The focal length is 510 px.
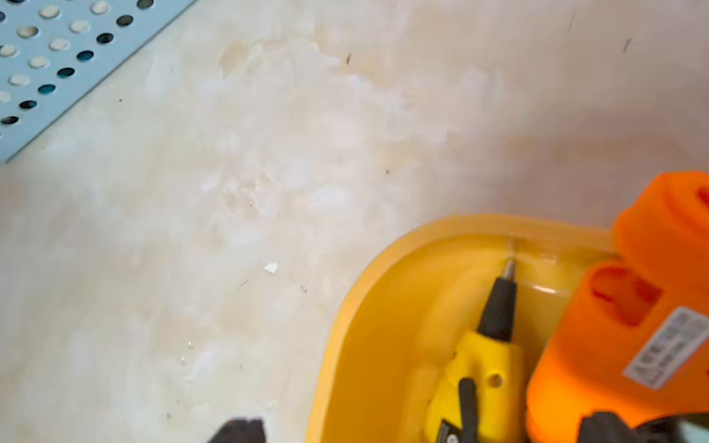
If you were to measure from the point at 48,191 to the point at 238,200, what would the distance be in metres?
0.136

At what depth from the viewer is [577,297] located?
121 millimetres

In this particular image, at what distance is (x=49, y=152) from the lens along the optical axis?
32.9 centimetres

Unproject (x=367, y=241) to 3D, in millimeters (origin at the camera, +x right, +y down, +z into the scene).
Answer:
(7, 8, 233)

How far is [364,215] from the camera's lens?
0.773ft

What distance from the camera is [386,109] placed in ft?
0.778

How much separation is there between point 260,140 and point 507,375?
0.163m

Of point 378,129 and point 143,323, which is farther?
point 143,323

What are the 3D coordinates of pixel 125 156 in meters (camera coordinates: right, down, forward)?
(-0.128, -0.036, 0.303)

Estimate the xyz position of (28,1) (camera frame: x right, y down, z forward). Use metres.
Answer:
(-0.150, -0.097, 0.247)

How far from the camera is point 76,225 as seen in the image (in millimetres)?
310

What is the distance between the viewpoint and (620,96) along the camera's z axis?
19.3 cm

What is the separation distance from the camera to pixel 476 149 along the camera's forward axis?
21.7 centimetres

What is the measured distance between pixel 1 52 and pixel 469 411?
27.3 centimetres

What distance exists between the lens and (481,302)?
7.51 inches

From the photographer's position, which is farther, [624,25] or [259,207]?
[259,207]

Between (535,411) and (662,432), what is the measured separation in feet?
0.134

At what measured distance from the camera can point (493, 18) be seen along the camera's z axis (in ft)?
0.721

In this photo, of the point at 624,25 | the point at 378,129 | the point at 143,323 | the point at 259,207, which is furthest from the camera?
the point at 143,323

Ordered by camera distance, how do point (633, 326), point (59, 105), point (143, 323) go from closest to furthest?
1. point (633, 326)
2. point (143, 323)
3. point (59, 105)

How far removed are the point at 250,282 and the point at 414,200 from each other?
0.297ft

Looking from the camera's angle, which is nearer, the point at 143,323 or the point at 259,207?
the point at 259,207
